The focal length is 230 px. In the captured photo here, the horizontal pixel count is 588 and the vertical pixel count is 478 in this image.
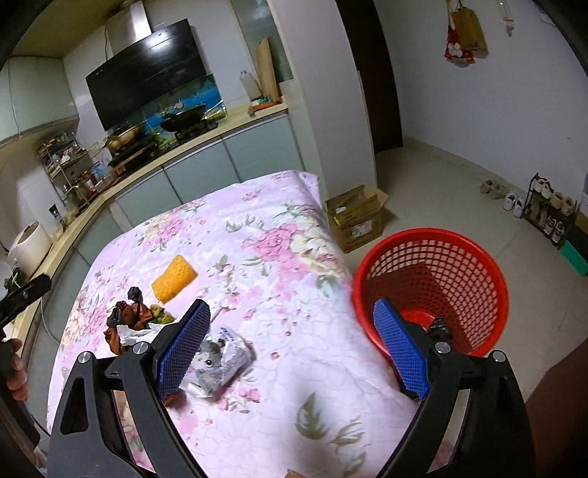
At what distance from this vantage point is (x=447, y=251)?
28.4cm

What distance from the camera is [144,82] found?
1.01 meters

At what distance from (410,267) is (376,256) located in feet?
0.28

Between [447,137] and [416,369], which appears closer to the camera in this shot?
[416,369]

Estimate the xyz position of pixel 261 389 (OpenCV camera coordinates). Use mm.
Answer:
(-29, 140, 180)

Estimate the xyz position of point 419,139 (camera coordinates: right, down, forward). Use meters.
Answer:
(1.325, -1.060, 1.897)

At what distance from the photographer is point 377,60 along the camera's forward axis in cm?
151.8

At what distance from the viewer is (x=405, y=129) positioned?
2.00 m

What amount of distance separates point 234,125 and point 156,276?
0.98m

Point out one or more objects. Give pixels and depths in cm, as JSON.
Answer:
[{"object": "red basket", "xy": [430, 290], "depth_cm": 33.9}]

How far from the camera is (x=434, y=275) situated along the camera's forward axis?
1.049 feet

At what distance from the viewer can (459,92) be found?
3.721ft

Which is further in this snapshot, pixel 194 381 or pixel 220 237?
pixel 220 237

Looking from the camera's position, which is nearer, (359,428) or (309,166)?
(359,428)

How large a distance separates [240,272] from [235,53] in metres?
1.71

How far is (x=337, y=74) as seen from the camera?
81.4 centimetres

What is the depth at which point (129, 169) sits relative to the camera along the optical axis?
1.15m

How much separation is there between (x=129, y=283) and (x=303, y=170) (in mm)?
1176
